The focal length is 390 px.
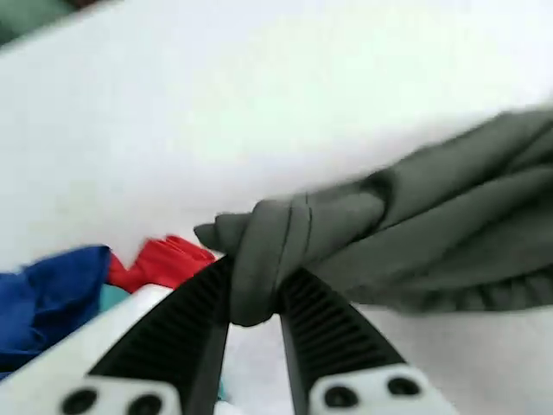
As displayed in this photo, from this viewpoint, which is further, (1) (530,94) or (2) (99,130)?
(2) (99,130)

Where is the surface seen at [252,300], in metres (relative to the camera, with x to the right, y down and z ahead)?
(-0.007, 0.029, 0.120)

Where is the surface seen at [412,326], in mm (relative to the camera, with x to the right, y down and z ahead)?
(100, 88, 288)

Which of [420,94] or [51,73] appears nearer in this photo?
[420,94]

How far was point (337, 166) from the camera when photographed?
12.36 inches

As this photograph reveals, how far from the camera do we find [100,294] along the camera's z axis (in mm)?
289

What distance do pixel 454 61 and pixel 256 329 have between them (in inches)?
10.28

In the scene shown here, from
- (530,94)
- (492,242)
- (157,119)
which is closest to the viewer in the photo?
(492,242)

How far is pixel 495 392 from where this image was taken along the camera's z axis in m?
0.271

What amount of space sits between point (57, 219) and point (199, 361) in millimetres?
328

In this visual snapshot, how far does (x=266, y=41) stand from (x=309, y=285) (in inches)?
10.87

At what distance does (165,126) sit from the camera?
347 mm

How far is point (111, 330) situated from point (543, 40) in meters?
0.378

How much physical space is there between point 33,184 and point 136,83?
13.6 centimetres

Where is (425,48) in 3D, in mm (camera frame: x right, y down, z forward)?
(118, -125, 311)

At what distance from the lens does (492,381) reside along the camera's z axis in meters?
0.273

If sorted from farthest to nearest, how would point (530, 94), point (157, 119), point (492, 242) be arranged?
point (157, 119) > point (530, 94) > point (492, 242)

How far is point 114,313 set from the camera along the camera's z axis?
27.8 cm

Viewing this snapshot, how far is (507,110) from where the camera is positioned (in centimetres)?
29.3

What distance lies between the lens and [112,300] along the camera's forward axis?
0.292 m

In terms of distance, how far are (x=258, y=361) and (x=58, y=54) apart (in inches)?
13.41

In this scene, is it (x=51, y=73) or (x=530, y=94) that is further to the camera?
(x=51, y=73)

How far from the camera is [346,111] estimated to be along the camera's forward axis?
12.50 inches
